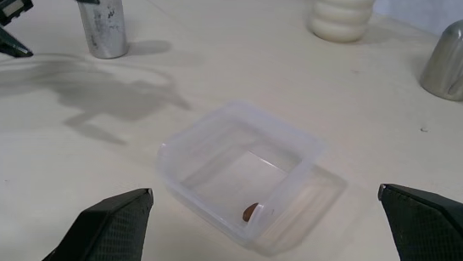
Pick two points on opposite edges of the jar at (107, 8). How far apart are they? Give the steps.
Real span ≈ 5.2 cm
Opposite edges: (80, 13), (122, 6)
Apparent span = √((122 - 80)² + (13 - 6)²) = 43 px
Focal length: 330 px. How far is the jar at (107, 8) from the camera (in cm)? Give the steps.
Distance = focal length · real span / apparent span = 330 · 5.2 / 43 = 39.9 cm
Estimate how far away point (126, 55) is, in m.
0.48
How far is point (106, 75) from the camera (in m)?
0.43
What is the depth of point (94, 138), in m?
0.34
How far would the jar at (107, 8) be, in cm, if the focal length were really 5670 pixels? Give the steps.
Distance = focal length · real span / apparent span = 5670 · 5.2 / 43 = 685.7 cm
